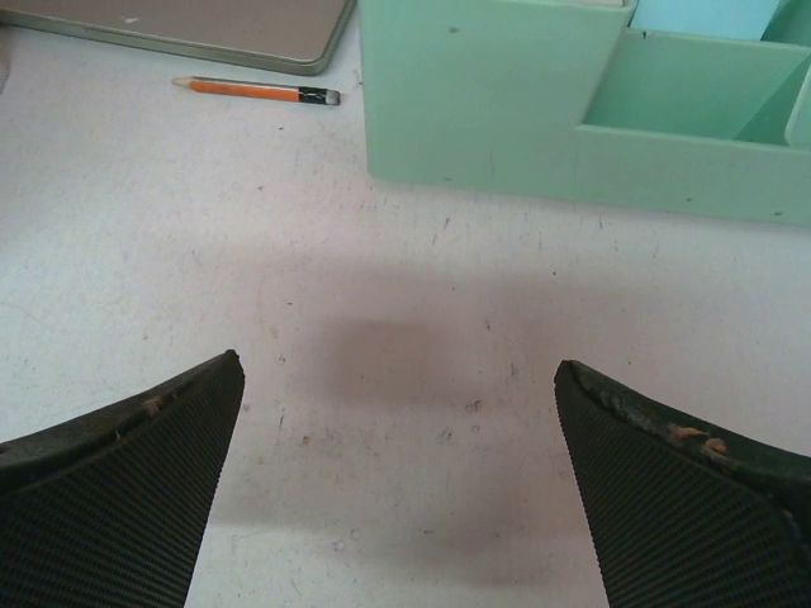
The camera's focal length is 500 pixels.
- The mint-green organizer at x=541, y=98: nearer than 5 cm to the end effector's fingertips? Write 1 for yes and 0 for no.
- 0
- How far forward until the jaws are level with the pencil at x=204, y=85? Report lengths in cm.
- The pencil: 16.3 cm.
- Which side of the fingers is the pencil on, and how far over? Report lengths in cm.
- Roughly 10.0 cm to the left for the pencil.
